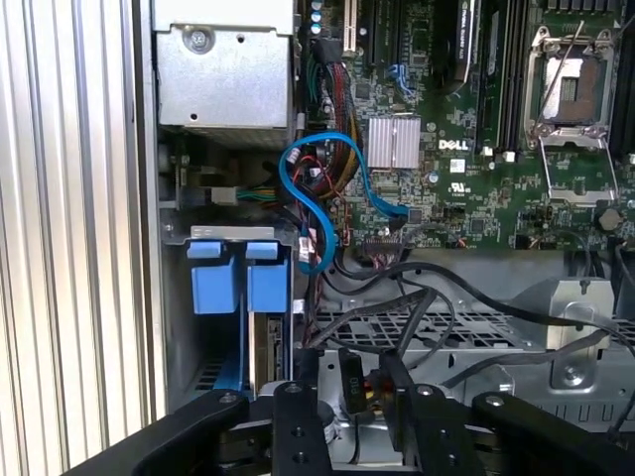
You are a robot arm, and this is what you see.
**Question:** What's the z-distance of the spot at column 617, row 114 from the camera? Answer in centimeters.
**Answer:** 34cm

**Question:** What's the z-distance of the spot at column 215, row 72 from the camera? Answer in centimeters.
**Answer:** 19cm

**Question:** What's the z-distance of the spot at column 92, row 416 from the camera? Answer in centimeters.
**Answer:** 38cm

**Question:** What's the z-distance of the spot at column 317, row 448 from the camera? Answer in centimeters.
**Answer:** 9cm

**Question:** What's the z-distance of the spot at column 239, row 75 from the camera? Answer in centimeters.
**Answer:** 19cm

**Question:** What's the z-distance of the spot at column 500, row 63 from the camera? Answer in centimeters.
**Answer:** 31cm

